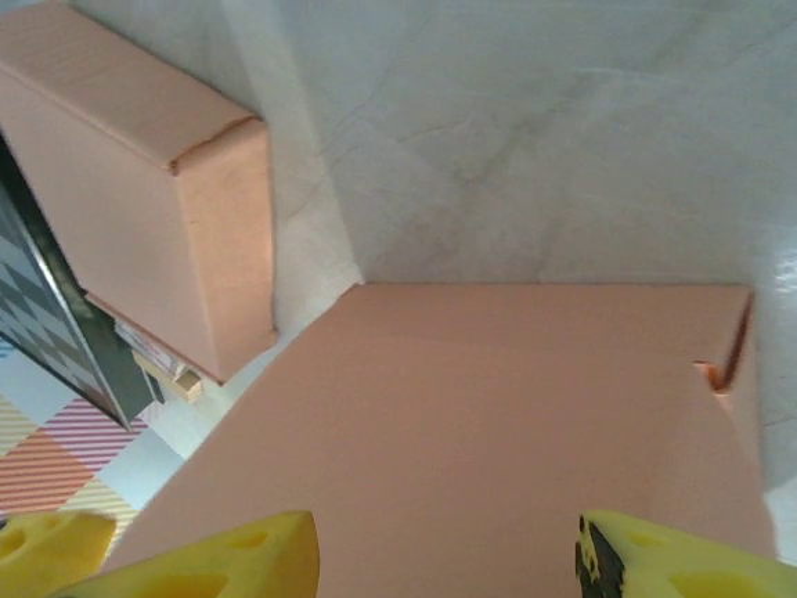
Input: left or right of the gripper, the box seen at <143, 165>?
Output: Left.
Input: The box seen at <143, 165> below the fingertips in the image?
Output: No.
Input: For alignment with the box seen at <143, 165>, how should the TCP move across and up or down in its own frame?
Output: Left by 10 centimetres, then up by 4 centimetres.
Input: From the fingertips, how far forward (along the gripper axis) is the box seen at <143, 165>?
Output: 12 centimetres.
